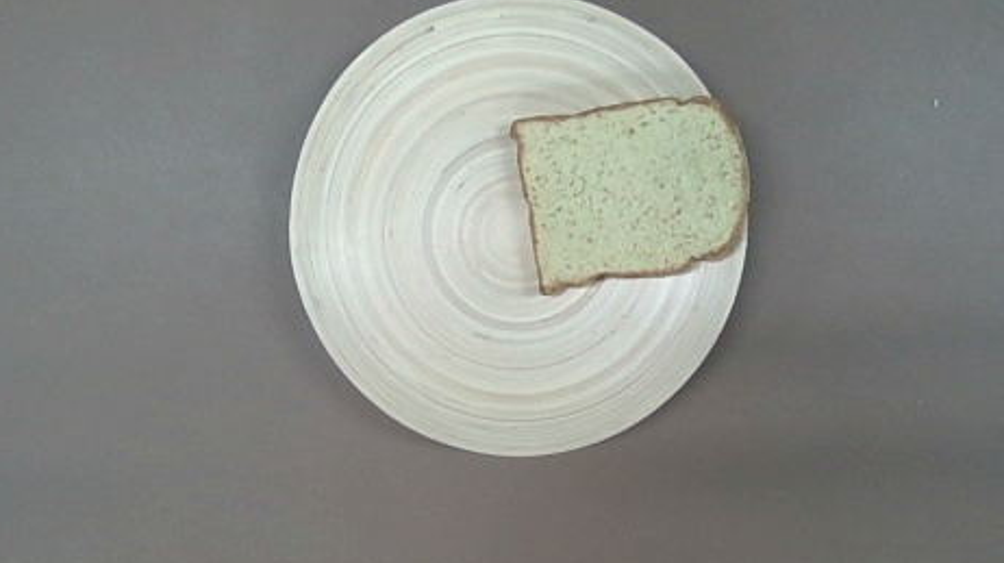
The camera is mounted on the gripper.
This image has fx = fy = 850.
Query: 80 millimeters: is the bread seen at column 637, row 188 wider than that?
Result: Yes.
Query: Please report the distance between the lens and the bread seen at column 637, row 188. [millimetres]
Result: It's about 543 millimeters away.
